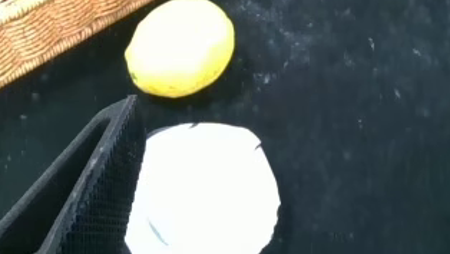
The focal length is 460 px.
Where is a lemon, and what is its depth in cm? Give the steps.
Pixel: (182, 43)
Edge pixels: (130, 72), (231, 21)
Apparent span = sqrt((231 - 130)**2 + (72 - 21)**2) = 113 px
Real span ~ 7.9 cm
Distance from the camera = focal length * real span / apparent span = 460 * 7.9 / 113 = 32.2 cm
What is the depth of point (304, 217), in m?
0.332
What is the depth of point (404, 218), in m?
0.346
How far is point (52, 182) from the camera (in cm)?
8.9
